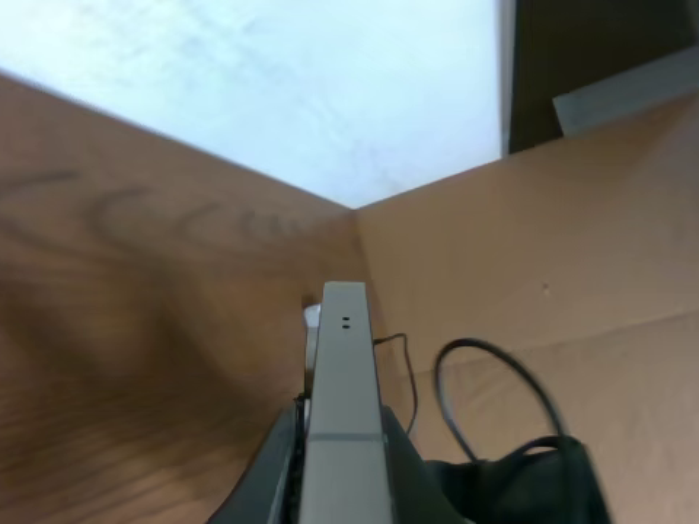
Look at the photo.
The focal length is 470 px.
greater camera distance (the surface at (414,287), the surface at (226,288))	the surface at (414,287)
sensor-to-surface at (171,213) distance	476 millimetres
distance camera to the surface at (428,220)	1089 millimetres
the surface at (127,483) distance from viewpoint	336 millimetres
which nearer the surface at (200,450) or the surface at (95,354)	the surface at (95,354)
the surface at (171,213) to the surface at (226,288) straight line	105 millimetres
